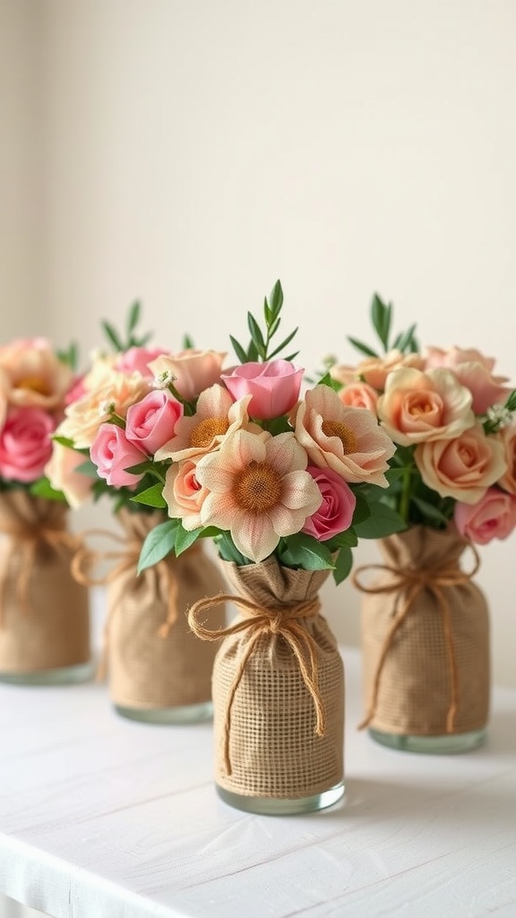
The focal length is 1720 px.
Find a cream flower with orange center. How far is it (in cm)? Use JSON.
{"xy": [257, 490], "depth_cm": 99.5}
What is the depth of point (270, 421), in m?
1.030
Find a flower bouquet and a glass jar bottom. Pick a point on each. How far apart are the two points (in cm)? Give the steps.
Flower bouquet: pixel (269, 553), depth ≈ 99.6 cm
Glass jar bottom: pixel (281, 802), depth ≈ 105.9 cm
Difference in the image plane ≈ 15.7 cm
Depth difference = 105.9 - 99.6 = 6.3 cm
Distance = √(difference in the image plane² + depth difference²) = √(15.7² + 6.3²) = 16.9 cm
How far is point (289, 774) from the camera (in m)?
1.055
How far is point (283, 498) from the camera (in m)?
0.998
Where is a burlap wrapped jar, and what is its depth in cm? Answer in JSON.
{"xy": [275, 693], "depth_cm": 105.2}
